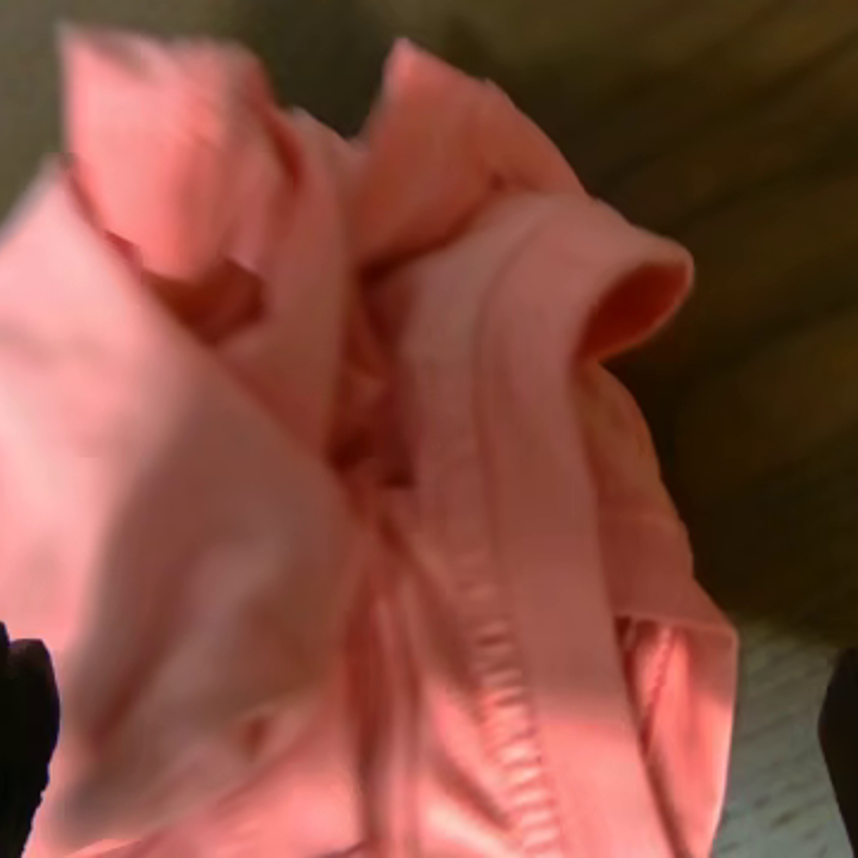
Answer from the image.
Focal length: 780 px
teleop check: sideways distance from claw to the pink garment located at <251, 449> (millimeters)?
27 mm to the left
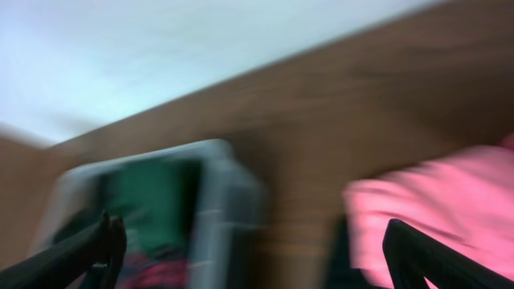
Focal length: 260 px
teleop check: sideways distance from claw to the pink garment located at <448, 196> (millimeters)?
186 mm to the right
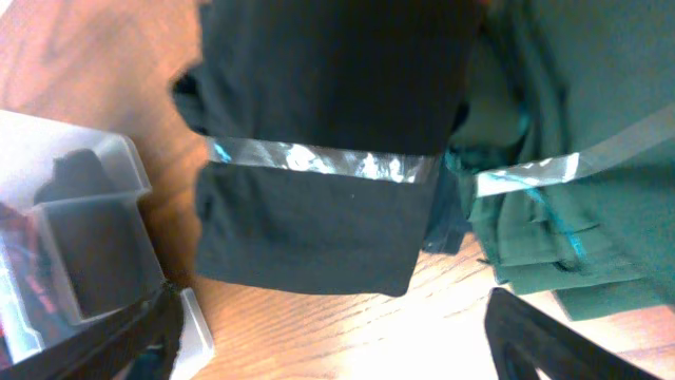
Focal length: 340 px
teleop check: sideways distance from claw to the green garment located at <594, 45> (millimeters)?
108 mm to the right
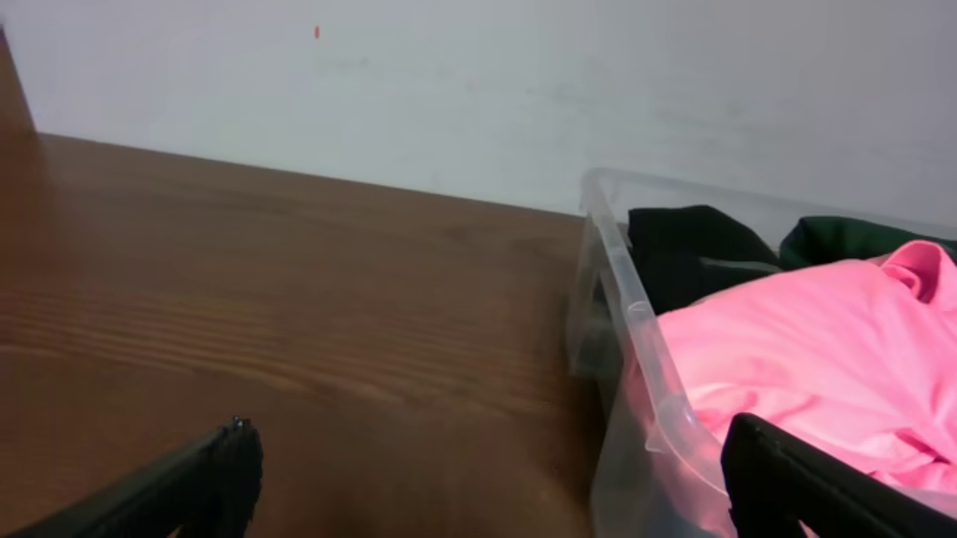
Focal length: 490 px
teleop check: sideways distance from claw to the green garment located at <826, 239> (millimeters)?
242 mm to the right
